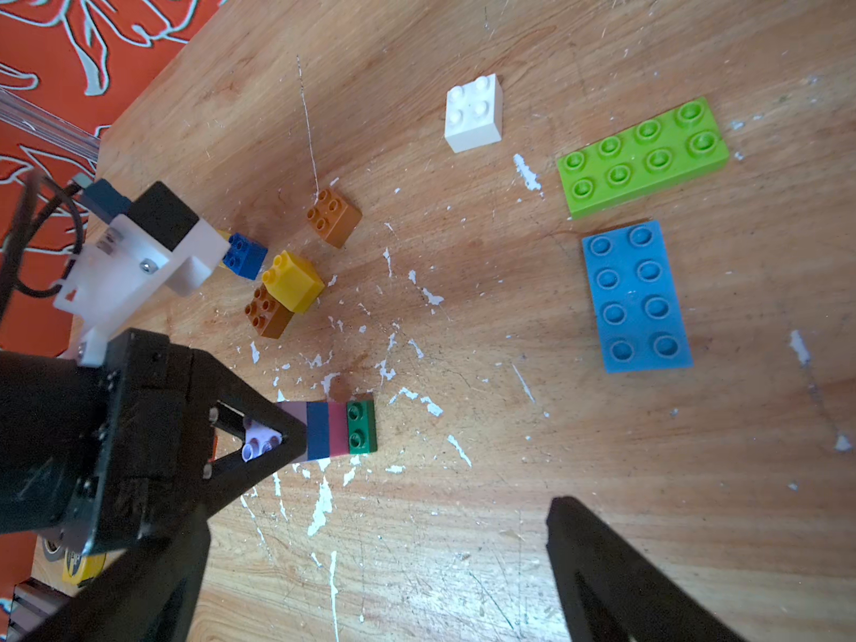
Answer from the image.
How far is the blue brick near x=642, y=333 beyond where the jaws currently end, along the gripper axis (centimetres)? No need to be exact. 8 centimetres
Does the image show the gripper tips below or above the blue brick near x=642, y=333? below
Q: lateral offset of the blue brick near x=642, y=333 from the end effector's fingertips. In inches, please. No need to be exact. right 5 inches
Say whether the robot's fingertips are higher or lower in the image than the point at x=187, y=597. higher
